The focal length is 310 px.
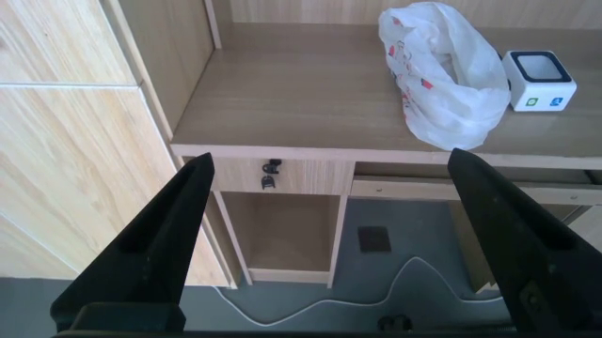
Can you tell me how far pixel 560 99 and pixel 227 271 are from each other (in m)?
0.885

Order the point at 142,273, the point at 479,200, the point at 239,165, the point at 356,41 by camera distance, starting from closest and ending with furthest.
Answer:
the point at 142,273 < the point at 479,200 < the point at 239,165 < the point at 356,41

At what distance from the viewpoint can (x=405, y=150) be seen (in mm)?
508

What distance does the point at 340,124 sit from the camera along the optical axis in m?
0.550

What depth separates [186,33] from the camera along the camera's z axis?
0.561 meters

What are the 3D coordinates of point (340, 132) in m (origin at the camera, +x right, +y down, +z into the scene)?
(0.071, -0.074, 0.535)

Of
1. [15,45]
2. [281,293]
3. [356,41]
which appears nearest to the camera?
[15,45]

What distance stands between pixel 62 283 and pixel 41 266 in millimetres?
169

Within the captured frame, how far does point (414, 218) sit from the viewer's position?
1.182 metres

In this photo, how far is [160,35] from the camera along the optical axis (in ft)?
1.525

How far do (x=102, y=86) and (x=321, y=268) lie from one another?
2.477 ft

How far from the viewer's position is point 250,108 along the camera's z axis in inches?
22.56

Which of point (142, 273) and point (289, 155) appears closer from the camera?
point (142, 273)

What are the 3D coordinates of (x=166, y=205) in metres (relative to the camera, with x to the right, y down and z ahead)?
(-0.042, 0.009, 0.097)

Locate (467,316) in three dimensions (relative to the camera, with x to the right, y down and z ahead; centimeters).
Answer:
(53.8, 45.5, 98.6)

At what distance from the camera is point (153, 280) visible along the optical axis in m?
0.079

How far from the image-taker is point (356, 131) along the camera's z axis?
0.537 meters

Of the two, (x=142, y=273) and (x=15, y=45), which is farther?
(x=15, y=45)

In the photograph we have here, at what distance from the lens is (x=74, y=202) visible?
63.9 centimetres

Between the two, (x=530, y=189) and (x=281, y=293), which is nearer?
(x=530, y=189)

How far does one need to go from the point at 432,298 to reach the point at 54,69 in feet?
3.683

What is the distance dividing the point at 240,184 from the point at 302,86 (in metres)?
0.231

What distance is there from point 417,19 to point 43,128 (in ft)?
2.298
